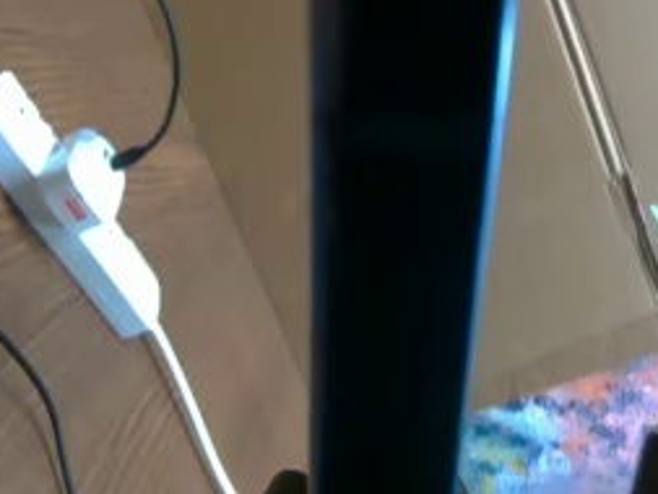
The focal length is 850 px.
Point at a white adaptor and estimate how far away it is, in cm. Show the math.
Position in the image: (61, 180)
Endpoints: (37, 229), (113, 170)
Size in pixels = √((113 − 37)² + (229 − 170)²) = 96 px
Physical size ≈ 6.2 cm
Distance = focal length × physical size / size in pixels = 850 × 6.2 / 96 = 54.9 cm
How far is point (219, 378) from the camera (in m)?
0.764
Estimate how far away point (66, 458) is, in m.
0.485
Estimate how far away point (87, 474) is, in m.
0.501
